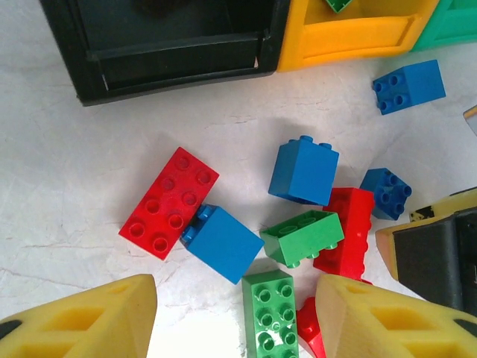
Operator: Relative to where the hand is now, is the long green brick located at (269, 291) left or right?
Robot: right
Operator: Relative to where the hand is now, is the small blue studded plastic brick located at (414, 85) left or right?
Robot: right
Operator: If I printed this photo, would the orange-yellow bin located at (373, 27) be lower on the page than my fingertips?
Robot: No
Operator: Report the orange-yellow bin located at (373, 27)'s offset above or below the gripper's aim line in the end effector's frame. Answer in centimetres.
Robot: up by 8
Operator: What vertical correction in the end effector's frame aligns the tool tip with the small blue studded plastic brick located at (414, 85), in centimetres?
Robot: up by 4
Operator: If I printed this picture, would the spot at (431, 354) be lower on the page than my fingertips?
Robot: Yes
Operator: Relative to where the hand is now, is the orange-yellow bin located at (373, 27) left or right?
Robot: right
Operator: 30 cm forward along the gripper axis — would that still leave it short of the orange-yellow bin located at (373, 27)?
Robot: No
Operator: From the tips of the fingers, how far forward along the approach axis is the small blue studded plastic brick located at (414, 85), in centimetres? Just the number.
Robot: 17
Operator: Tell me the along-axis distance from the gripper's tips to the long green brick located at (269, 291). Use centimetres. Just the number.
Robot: 7
